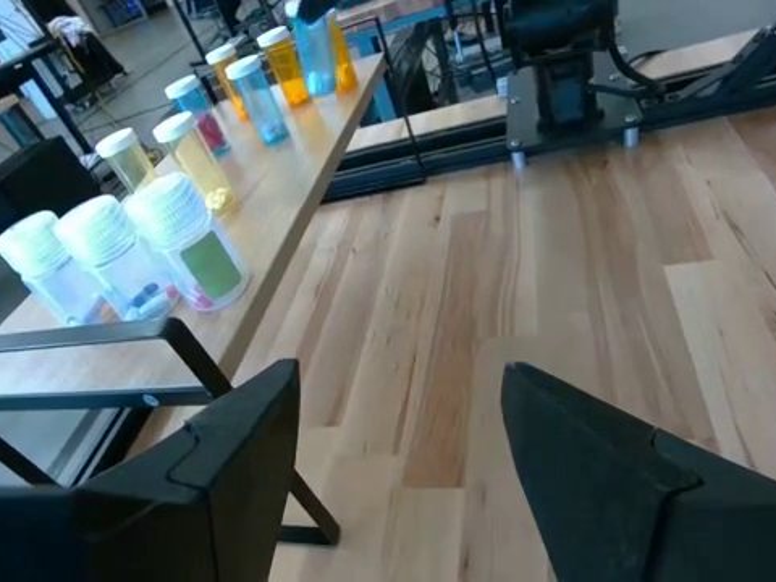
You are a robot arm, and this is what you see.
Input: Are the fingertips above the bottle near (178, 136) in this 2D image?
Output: no
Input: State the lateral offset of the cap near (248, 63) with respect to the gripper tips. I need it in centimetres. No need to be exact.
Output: 9 cm to the left
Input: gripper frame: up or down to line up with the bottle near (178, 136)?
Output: up
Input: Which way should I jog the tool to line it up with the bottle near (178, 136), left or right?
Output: left
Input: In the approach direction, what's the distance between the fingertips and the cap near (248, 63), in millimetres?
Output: 313 mm
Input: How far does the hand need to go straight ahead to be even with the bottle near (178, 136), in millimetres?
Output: 231 mm
